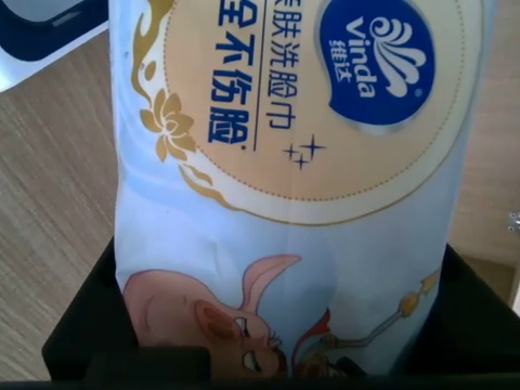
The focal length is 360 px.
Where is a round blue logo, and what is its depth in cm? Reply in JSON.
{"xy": [375, 36], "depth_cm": 6.1}
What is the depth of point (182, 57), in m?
0.062
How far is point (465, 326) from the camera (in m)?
0.072
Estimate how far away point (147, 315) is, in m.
0.075
